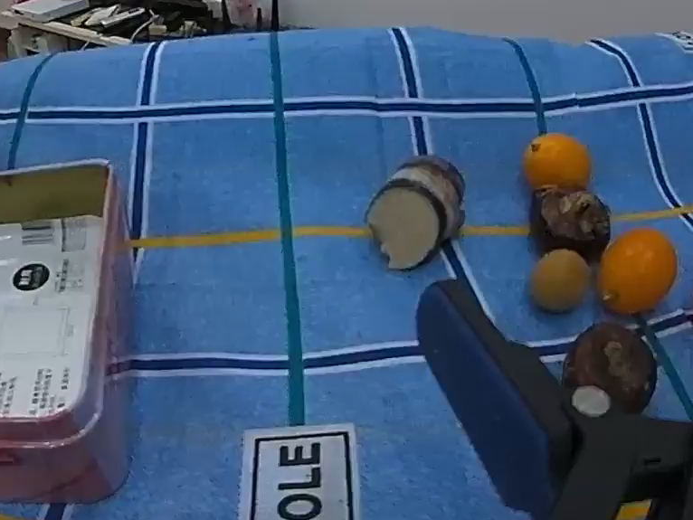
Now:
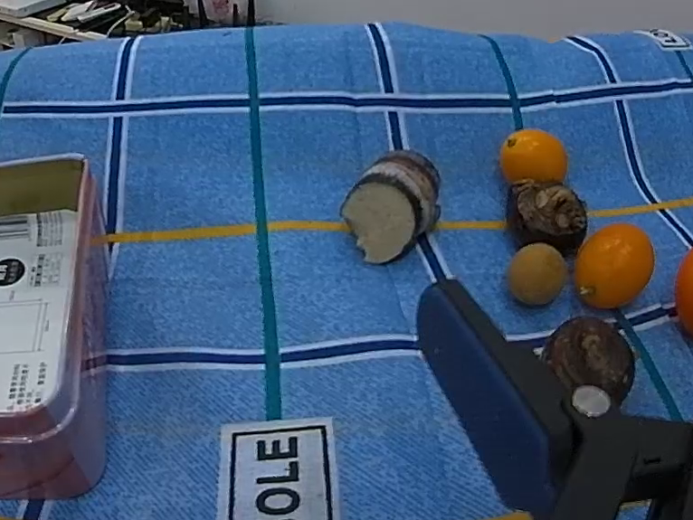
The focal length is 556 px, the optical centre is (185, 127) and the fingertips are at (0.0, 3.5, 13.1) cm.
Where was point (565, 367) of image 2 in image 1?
[587, 374]
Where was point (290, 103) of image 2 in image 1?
[315, 108]
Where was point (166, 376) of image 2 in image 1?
[189, 381]
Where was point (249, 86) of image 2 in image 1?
[273, 91]
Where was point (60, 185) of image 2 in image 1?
[84, 191]
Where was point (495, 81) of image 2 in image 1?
[519, 86]
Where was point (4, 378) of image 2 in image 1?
[28, 383]
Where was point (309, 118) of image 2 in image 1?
[334, 123]
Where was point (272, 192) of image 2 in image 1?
[297, 197]
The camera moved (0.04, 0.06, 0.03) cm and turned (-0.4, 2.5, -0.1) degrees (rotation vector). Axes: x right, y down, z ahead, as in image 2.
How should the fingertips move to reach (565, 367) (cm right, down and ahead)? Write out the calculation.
Match in image 1: (587, 374)
Lens distortion: too large to triangulate
Estimated depth ≈ 14.2 cm
Right of the camera ≈ 12.9 cm
Down from the camera ≈ 8.2 cm
From the fingertips = (right, down, depth) - fingertips = (12.9, 8.2, 14.2) - (0.0, 3.5, 13.1) = (12.9, 4.7, 1.1) cm
Between the fingers? no
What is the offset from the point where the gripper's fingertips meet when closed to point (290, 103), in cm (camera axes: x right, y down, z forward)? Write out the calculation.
Match in image 1: (315, 108)
Lens distortion: small
Without the rotation = (315, 108) rotated by (0.4, -2.5, 0.1) degrees = (290, 105)
Parallax in y = 105 - 103 = 2 px, too small to triangulate
Estimated depth ≈ 30.8 cm
Right of the camera = (x - centre x) × depth / focal length = (290 - 185) × 30.8 / 556 = 5.8 cm
Down from the camera = (y - centre y) × depth / focal length = (103 - 127) × 30.8 / 556 = -1.3 cm
From the fingertips = (right, down, depth) - fingertips = (5.8, -1.3, 30.8) - (0.0, 3.5, 13.1) = (5.8, -4.8, 17.7) cm
Between the fingers? no
